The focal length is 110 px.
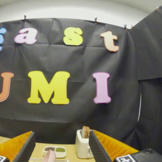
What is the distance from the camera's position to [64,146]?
2.110 feet

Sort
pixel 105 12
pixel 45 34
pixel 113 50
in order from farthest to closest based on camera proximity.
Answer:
pixel 105 12
pixel 113 50
pixel 45 34

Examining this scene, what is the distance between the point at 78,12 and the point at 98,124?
1448 mm

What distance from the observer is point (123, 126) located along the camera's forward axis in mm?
926

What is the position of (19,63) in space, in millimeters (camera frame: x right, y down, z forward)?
(-520, -181, 825)

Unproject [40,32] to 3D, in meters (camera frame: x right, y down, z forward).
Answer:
(-0.371, -0.551, 0.922)

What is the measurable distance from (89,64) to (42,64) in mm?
405

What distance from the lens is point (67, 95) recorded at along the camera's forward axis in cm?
87.9

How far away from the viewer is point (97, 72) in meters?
0.968

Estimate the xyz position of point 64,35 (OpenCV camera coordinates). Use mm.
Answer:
(-145, -513, 972)

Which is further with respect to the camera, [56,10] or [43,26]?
[56,10]

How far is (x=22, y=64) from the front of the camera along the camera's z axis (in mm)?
831

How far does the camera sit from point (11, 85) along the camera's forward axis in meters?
0.777

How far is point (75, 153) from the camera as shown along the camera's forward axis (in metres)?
0.562

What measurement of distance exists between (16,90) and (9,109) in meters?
0.195

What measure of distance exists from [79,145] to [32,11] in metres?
1.636

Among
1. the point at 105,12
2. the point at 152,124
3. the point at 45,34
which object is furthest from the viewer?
the point at 105,12

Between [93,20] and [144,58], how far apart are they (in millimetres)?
767

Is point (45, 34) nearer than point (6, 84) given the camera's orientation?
No

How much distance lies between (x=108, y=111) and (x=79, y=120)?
0.273m

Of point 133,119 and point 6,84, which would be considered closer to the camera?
point 6,84

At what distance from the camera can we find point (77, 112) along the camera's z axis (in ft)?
2.837

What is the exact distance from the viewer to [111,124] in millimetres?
915
